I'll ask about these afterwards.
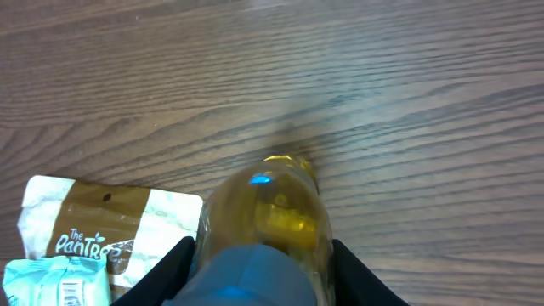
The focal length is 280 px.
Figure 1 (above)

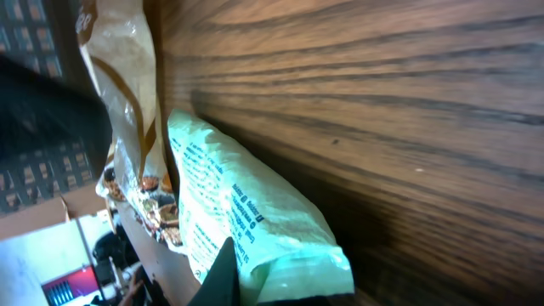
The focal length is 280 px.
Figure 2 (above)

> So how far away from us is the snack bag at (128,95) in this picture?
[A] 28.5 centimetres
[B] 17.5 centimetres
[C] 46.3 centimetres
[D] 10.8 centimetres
[B]
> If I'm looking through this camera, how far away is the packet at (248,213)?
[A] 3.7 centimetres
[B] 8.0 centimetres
[B]
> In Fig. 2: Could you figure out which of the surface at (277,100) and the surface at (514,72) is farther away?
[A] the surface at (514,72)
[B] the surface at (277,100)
[B]
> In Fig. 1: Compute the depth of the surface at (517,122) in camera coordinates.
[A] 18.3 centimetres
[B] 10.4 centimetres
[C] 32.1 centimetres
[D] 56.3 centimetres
[A]
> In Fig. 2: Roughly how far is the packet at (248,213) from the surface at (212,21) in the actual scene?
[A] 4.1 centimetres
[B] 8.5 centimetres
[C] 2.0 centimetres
[B]
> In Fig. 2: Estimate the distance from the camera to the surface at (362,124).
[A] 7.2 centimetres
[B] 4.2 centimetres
[A]
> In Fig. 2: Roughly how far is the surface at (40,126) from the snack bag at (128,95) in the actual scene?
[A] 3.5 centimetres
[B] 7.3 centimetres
[B]
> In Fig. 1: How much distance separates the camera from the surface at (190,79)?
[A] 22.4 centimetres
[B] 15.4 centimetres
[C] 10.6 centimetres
[A]
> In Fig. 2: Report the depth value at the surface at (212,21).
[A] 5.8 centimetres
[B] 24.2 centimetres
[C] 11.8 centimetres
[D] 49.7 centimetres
[C]
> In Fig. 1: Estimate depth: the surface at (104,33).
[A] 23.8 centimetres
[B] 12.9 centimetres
[A]
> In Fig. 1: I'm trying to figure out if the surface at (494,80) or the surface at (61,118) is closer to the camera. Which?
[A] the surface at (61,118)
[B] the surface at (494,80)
[B]
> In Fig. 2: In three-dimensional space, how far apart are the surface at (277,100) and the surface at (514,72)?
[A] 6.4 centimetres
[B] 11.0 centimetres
[A]
